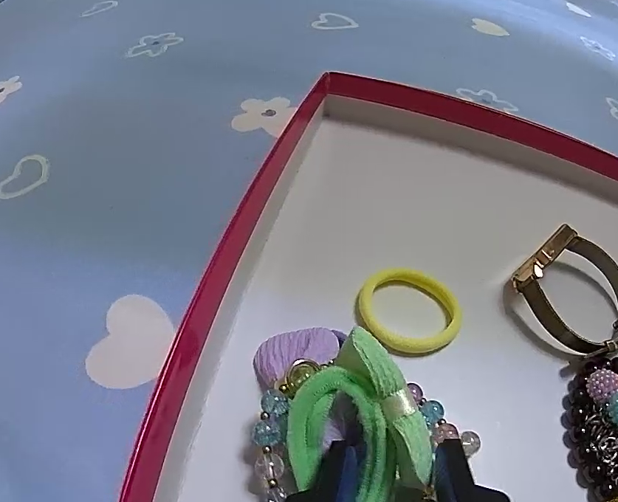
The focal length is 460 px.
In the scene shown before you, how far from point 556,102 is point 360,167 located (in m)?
0.183

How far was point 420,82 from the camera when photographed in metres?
0.290

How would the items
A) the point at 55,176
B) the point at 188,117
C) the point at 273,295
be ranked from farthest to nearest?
1. the point at 188,117
2. the point at 55,176
3. the point at 273,295

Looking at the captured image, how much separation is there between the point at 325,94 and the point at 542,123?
14.7 centimetres

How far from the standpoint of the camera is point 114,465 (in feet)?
0.422

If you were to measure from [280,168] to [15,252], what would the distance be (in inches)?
5.30

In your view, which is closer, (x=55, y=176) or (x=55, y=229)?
(x=55, y=229)

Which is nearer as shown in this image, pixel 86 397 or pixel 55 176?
pixel 86 397

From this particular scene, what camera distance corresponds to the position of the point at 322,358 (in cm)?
14.0

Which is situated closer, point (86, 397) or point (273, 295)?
point (86, 397)

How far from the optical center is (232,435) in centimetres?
13.5

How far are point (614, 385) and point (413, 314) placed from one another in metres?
0.082

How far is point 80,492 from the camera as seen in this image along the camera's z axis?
0.122 m

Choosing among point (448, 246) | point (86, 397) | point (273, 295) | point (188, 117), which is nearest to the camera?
point (86, 397)

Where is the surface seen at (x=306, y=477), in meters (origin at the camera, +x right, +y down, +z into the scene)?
(-0.002, 0.056, 0.105)

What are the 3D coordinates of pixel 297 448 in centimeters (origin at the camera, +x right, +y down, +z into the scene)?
(-0.4, 4.9, 10.9)

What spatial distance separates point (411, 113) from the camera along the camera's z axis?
24.2cm

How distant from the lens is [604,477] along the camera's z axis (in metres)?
0.119

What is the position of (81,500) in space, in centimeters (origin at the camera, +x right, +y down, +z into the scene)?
(-7.8, 7.4, 12.0)

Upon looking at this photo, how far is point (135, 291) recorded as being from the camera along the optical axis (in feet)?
0.575

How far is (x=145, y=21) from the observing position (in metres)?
0.357

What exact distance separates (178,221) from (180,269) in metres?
0.029

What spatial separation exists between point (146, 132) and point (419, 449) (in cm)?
22.4
